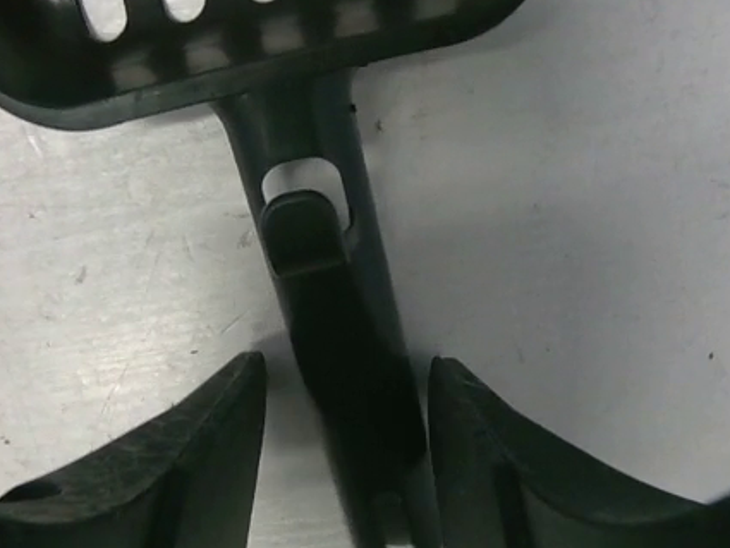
Q1. Let me know whether the surface at (512, 160) is farther from the camera than 100 millimeters. Yes or no?
A1. yes

Q2. Let me know whether the surface at (160, 263) is farther from the camera than 280 millimeters. Yes or no?
A2. no

Q3. Let me know whether the surface at (66, 298) is farther from the camera than 260 millimeters. Yes or no?
A3. no

Q4. Let me know whether the surface at (294, 473) is farther from the camera than 70 millimeters. Yes or no?
A4. yes

Q5. Let me know whether the surface at (665, 45) is farther from the camera than 100 millimeters. Yes or no?
A5. yes

Q6. Let me know whether the surface at (418, 509) is farther from the camera than 60 millimeters. Yes or no?
A6. yes

Q7. Tell me the distance from the camera to the surface at (206, 315). Report lengths in millimeters.
A7. about 147 millimeters

